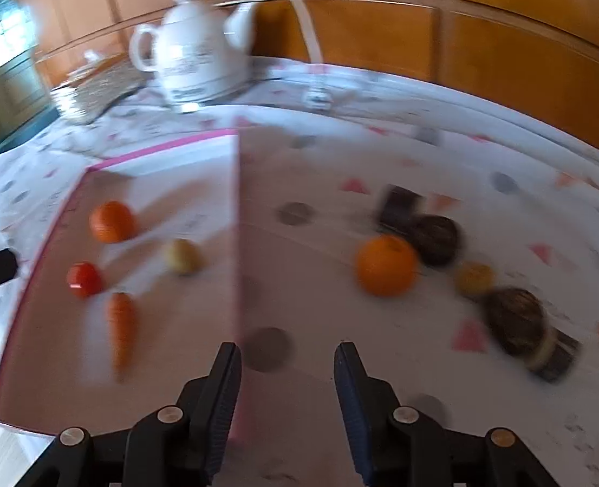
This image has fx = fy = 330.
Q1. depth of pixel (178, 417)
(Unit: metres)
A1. about 0.069 metres

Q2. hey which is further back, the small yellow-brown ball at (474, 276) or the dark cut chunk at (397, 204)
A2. the dark cut chunk

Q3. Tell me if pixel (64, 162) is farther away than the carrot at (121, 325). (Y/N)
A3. Y

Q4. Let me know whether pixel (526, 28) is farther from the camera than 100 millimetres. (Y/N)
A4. Y

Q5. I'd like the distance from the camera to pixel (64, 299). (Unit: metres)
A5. about 0.225 metres

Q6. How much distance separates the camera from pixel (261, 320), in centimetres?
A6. about 20.5 centimetres

